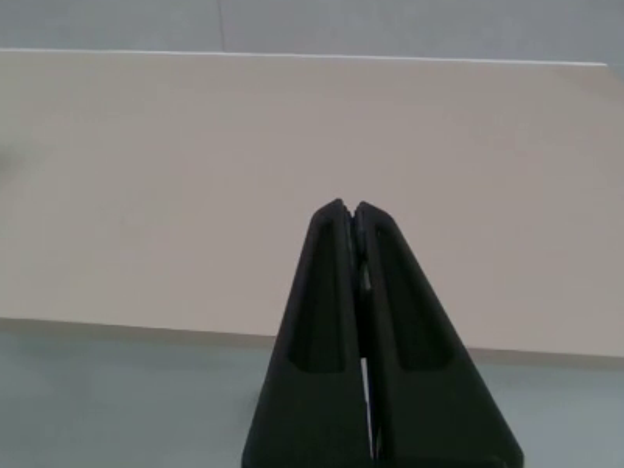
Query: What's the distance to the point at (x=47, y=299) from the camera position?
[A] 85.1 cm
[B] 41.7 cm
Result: [B]
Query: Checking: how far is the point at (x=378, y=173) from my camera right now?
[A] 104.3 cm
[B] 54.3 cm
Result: [B]
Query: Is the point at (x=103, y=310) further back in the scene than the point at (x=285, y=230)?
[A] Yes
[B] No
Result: [B]
